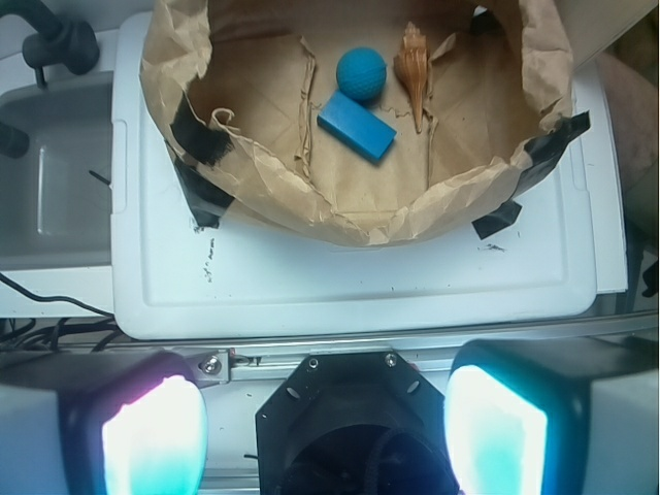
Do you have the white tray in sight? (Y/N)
Y.
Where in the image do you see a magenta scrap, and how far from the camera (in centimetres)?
I don't see the magenta scrap anywhere in the frame.
